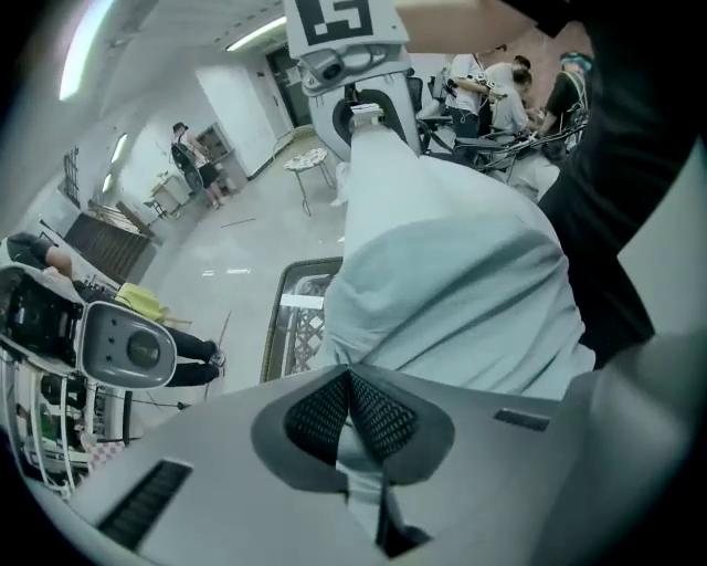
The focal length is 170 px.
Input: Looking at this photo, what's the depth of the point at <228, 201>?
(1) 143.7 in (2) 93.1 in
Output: (2)
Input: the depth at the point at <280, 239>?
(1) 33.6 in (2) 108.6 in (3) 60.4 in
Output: (3)
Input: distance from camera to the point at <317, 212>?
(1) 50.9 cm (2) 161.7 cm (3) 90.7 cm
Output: (2)
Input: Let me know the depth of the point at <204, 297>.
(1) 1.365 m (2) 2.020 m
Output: (1)
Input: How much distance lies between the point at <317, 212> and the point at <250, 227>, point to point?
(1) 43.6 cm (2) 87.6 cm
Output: (2)
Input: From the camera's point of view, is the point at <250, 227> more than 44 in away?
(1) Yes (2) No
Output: (1)
